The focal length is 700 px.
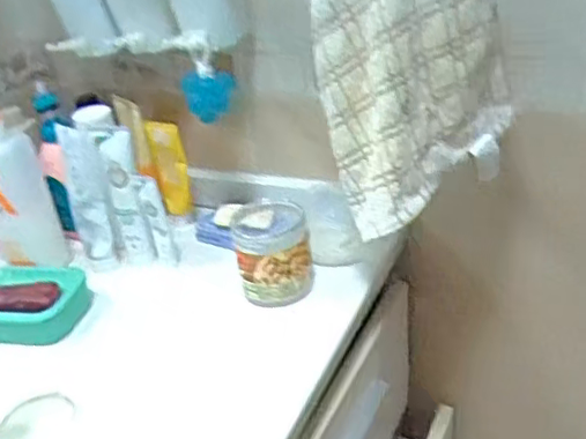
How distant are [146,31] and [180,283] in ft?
0.980

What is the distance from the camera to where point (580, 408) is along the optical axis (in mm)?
1036

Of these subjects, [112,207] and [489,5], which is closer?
[489,5]

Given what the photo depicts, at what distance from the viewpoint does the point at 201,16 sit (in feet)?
2.497

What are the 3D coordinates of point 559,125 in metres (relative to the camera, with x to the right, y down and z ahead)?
(0.263, -0.093, 0.701)

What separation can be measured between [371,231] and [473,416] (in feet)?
1.765

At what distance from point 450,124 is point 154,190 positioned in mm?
344

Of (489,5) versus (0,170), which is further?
(0,170)

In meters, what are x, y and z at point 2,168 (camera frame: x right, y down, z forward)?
(-0.331, -0.059, 0.790)

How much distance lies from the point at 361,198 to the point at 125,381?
0.375 m

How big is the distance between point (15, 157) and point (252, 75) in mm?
293

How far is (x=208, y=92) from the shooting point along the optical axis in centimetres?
74.6

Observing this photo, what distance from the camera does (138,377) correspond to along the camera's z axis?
82.3cm

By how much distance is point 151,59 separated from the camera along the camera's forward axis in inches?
34.27

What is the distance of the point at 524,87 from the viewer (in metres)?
0.733

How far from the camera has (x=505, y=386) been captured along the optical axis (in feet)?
3.372

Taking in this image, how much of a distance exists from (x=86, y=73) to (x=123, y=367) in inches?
15.49

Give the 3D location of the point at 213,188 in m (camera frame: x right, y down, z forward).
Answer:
(-0.107, -0.041, 0.937)

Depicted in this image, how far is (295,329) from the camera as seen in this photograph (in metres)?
0.839

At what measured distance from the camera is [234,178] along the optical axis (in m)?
0.912

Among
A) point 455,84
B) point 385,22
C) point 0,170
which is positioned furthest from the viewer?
point 0,170

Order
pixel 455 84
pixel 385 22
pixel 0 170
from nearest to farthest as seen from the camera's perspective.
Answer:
1. pixel 385 22
2. pixel 455 84
3. pixel 0 170
